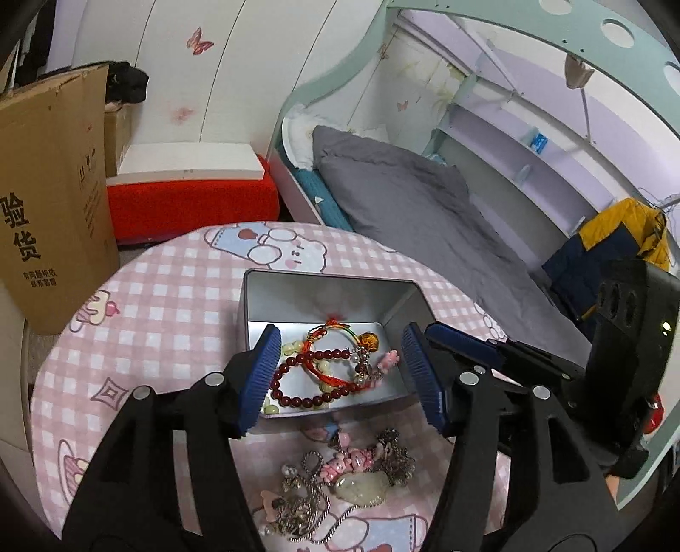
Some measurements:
Q: Point to a small pink charm, then give the depth in inches.
A: (388,360), 8.6 in
Q: closest to cam between the surface at (165,258) and the surface at (484,286)?
A: Of the surface at (165,258) and the surface at (484,286), the lower depth value goes to the surface at (165,258).
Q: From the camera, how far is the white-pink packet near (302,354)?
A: I can't find the white-pink packet in this picture.
Q: From where this photo was taken, how far away is the surface at (212,383)?
A: From the lens, the surface at (212,383) is about 2.8 in away.
Q: Give a pixel on the open metal tin, and its distance along the optical axis in inches.
A: (326,294), 7.7 in
